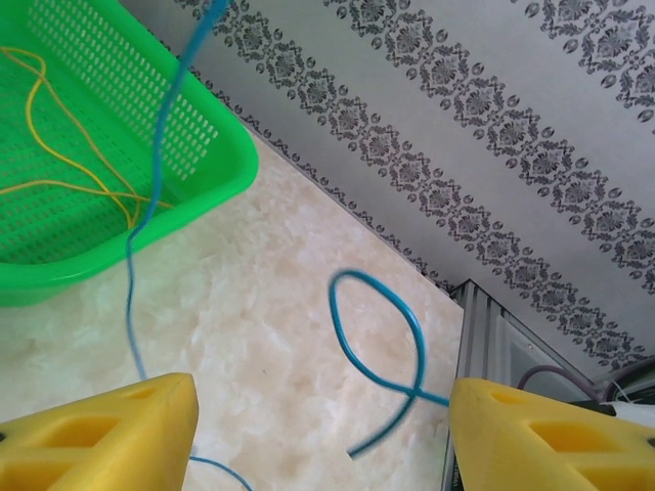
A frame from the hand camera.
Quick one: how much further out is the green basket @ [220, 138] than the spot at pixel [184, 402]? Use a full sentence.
Along the depth axis, the green basket @ [220, 138] lies beyond the spot at pixel [184, 402] by 29.4 centimetres.

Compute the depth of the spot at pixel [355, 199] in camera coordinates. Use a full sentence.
The picture puts the spot at pixel [355, 199] at a depth of 65.0 centimetres.

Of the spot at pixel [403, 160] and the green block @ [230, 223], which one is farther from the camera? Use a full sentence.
I'd need a view that shows the green block, and this one doesn't.

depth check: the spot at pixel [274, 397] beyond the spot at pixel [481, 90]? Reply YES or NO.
NO.

